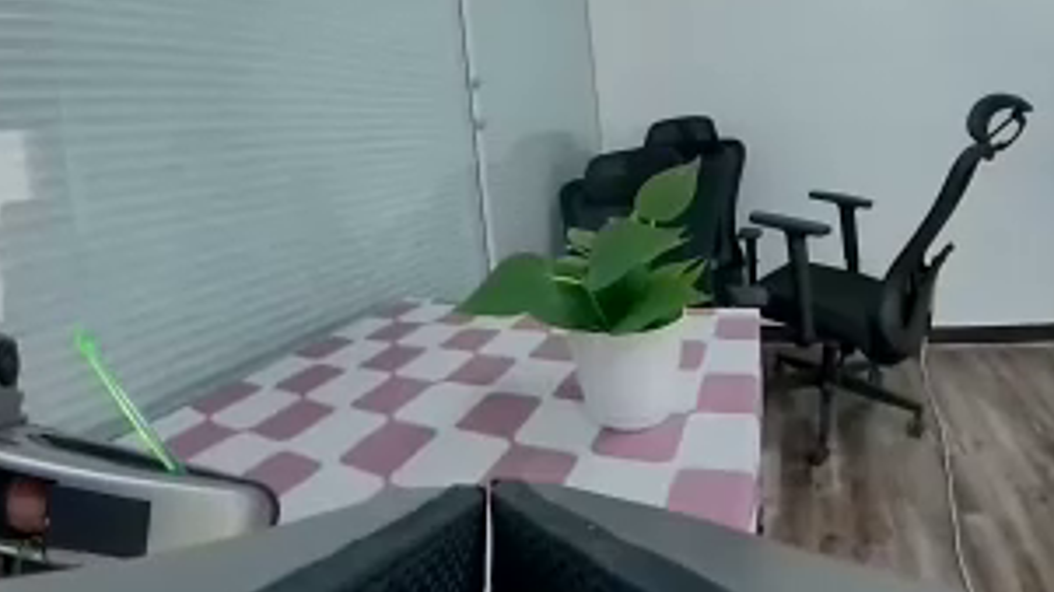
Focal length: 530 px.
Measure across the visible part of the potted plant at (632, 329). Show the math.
True size ≈ 18.9 cm
Edge pixels: (576, 227), (677, 408)
Size in pixels = √((677 - 576)² + (408 - 227)²) = 207 px
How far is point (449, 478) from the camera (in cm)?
40.1
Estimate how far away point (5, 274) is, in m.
0.433
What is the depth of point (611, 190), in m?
1.634
